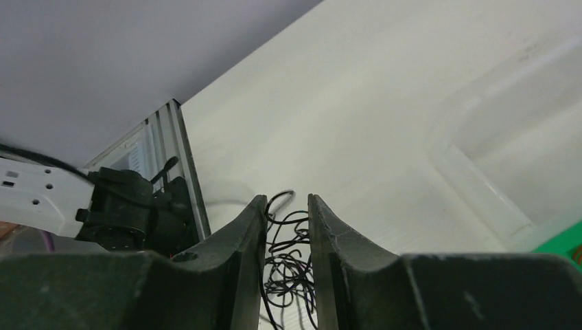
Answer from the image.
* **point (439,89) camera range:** 36.5 centimetres.
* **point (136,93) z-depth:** 58.9 centimetres.
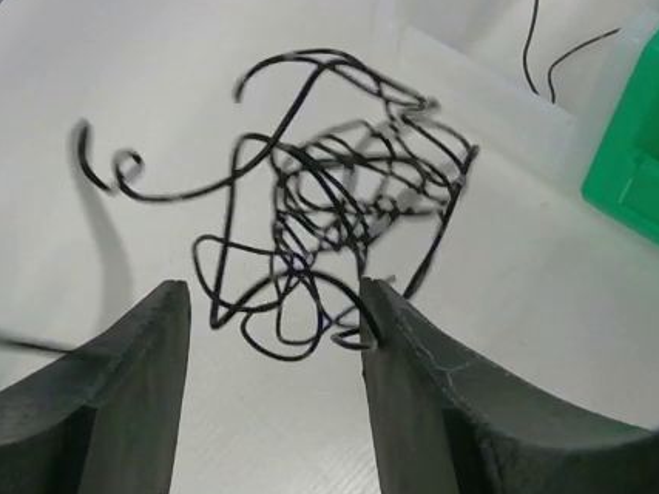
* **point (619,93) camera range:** 24.1 centimetres.
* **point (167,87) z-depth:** 42.6 centimetres.
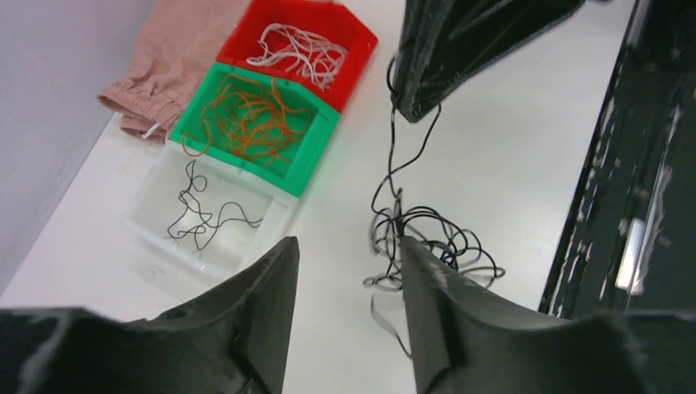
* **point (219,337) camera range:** 6.0 centimetres.
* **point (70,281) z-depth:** 52.2 centimetres.
